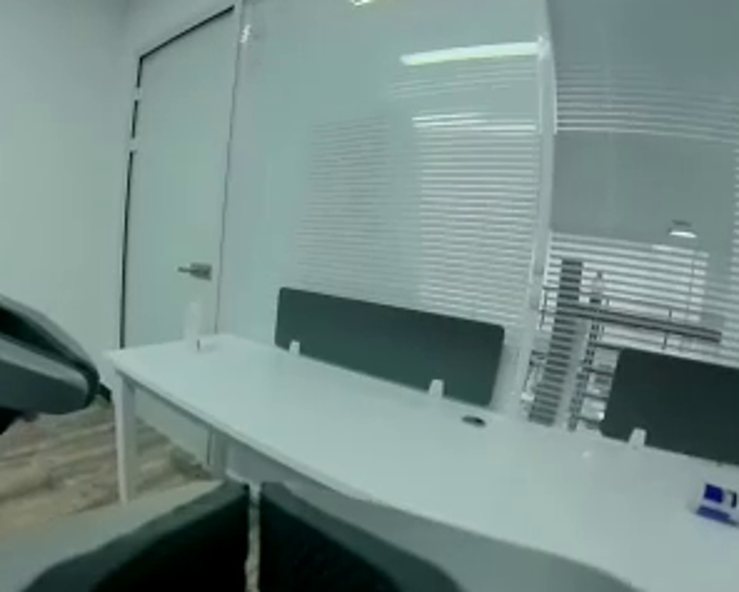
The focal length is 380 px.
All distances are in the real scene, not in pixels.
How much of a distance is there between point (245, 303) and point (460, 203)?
92.2 centimetres

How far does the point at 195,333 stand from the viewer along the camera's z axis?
1184 millimetres

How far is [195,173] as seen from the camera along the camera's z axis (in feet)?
5.416

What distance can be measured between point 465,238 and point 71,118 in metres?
2.276

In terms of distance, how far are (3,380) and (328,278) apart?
1224mm

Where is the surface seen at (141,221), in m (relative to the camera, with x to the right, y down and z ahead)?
(-1.299, -0.450, 1.890)

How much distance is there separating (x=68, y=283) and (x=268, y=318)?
1460mm

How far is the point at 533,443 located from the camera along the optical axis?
3.015ft

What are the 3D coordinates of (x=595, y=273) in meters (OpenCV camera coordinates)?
(0.600, -0.057, 0.991)

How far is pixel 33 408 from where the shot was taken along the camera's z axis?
0.430 feet

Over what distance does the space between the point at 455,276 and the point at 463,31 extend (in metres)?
0.763

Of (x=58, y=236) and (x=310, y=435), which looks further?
(x=58, y=236)

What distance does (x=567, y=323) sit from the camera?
102.5 cm

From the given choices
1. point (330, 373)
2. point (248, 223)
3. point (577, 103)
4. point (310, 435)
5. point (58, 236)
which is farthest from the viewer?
point (58, 236)

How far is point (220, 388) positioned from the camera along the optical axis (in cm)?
97.3

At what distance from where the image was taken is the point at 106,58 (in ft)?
5.830

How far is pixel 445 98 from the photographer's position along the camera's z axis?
1.127m

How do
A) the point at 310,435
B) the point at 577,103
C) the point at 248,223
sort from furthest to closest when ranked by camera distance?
the point at 248,223 → the point at 577,103 → the point at 310,435

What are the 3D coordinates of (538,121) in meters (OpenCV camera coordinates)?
(0.491, -0.477, 1.025)

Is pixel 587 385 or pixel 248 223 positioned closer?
pixel 587 385

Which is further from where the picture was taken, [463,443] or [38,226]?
[38,226]

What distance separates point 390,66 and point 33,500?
2272 millimetres

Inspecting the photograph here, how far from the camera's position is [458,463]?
79.4 centimetres
